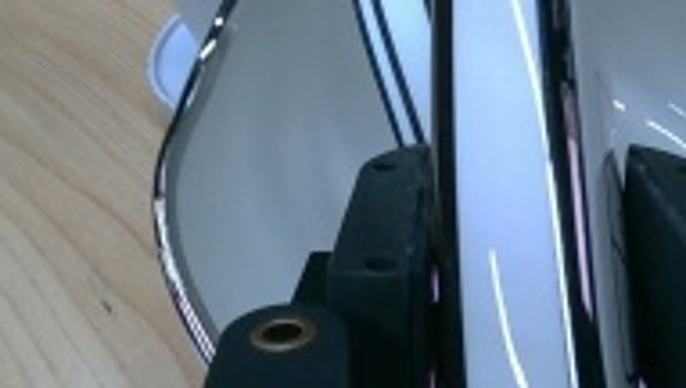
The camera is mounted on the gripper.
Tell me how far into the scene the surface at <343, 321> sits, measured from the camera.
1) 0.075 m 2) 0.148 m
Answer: 1
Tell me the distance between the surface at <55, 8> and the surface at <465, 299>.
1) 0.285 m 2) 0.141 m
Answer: 1
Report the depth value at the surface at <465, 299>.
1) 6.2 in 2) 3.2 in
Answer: 2
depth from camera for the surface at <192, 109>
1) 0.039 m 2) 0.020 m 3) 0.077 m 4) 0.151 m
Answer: 4
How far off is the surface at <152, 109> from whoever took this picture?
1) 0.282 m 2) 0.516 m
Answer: 1
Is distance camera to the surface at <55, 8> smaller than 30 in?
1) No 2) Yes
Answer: 2
